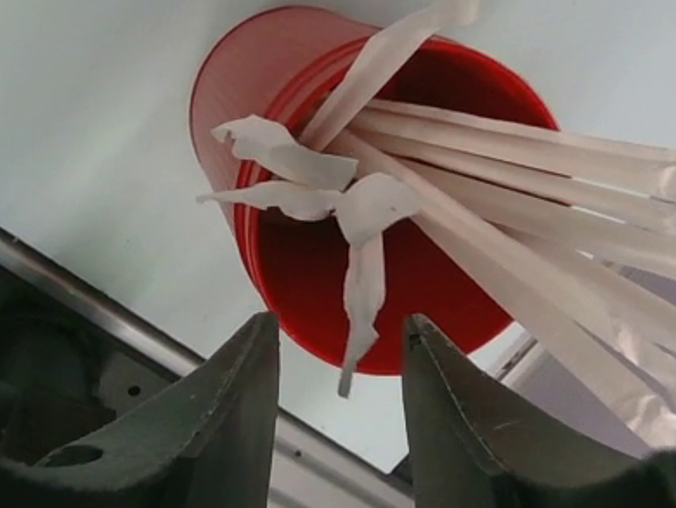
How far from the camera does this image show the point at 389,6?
0.33 m

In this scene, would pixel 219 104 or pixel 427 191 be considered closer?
pixel 427 191

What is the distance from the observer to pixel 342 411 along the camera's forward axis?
415mm

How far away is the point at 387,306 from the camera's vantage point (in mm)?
252

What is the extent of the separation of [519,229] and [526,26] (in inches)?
6.69

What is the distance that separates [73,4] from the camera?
0.29m

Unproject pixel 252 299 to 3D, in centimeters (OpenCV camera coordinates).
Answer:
(-4.6, 2.4, 36.7)

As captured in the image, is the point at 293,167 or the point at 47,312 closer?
the point at 293,167

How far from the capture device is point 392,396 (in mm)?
422

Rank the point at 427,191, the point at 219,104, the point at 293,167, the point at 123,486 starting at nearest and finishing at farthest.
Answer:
the point at 123,486 < the point at 293,167 < the point at 427,191 < the point at 219,104

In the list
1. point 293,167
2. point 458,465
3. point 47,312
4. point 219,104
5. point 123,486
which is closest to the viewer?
point 123,486

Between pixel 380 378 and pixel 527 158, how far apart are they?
233mm

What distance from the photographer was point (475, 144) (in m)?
0.22

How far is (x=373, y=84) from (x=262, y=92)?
0.137 feet

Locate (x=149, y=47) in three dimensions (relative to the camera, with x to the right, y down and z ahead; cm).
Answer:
(-8.4, -9.3, 30.2)

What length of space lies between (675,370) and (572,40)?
9.29 inches

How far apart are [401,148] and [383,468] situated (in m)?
0.26

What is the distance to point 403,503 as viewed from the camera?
0.46 metres

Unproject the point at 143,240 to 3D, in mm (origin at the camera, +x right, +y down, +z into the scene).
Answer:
(-97, -7, 337)

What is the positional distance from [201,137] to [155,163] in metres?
0.04

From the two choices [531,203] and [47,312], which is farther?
[47,312]

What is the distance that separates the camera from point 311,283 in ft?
0.81

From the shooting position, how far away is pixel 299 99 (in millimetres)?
183
